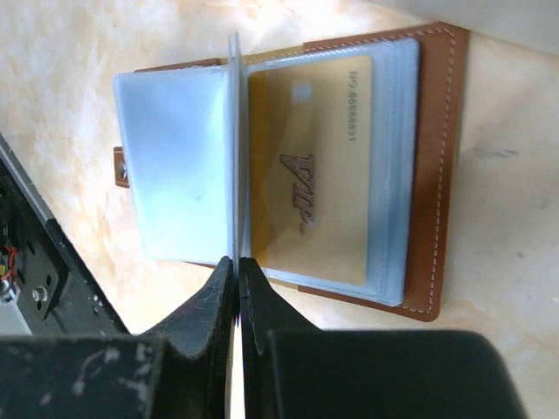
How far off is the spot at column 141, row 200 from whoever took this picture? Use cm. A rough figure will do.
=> 19 centimeters.
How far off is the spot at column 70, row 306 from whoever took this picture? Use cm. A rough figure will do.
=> 29 centimeters.
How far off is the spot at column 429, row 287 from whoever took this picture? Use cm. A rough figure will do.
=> 14 centimeters.
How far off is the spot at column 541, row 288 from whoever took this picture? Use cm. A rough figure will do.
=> 13 centimeters.
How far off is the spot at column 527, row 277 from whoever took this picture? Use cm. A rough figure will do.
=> 13 centimeters.
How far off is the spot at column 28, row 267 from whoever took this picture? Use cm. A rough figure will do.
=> 31 centimeters.
